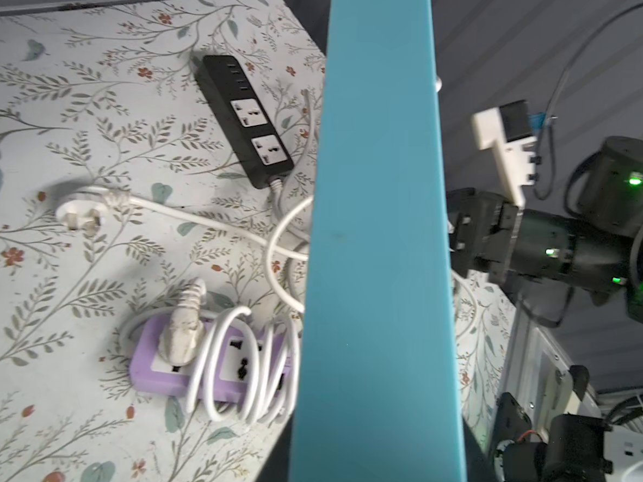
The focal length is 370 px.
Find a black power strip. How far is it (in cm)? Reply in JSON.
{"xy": [244, 121], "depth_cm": 43.0}
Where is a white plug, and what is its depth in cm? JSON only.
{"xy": [81, 211], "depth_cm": 29.8}
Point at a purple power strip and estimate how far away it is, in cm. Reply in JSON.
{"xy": [153, 377], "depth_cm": 27.4}
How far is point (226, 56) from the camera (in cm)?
45.4
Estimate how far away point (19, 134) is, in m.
0.31
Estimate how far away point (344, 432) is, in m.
0.07
